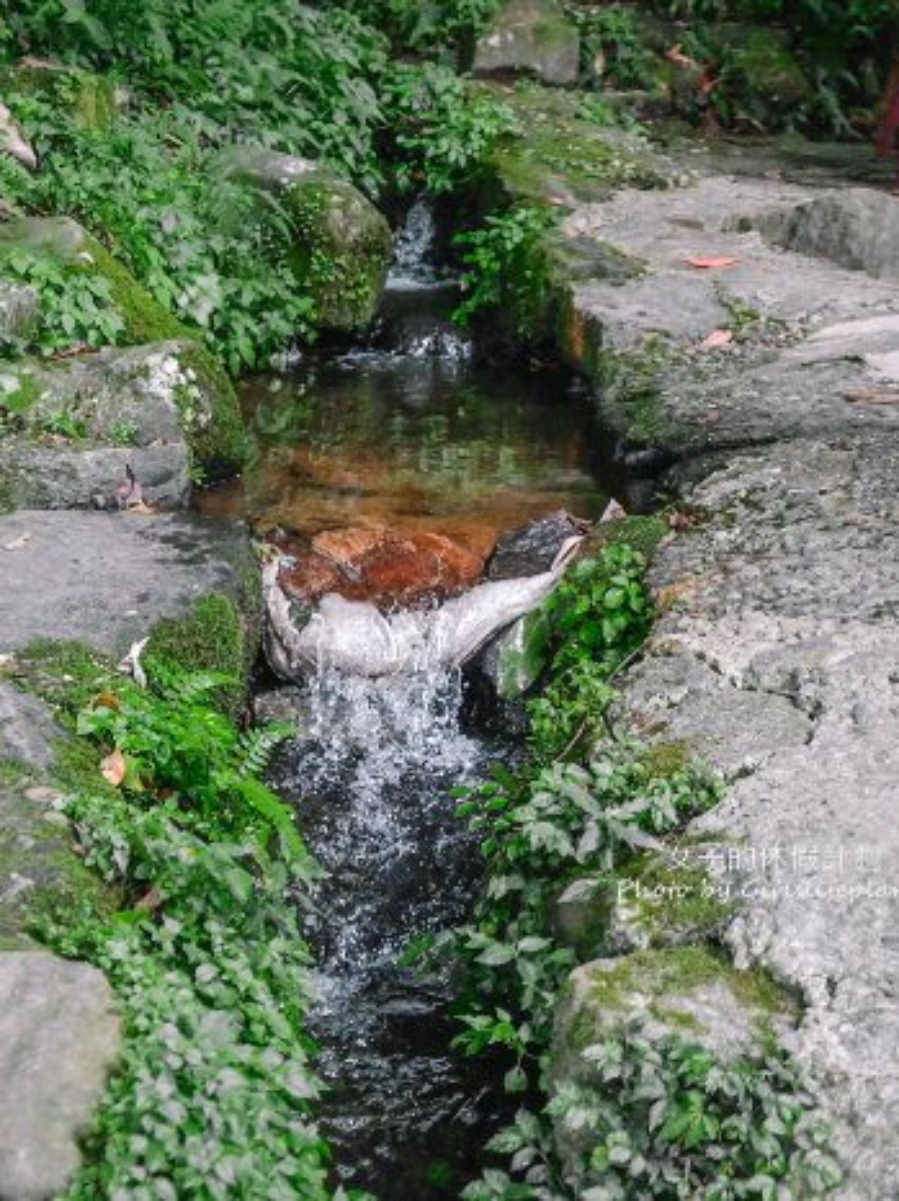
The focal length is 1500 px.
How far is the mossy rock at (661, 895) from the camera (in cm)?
342.2
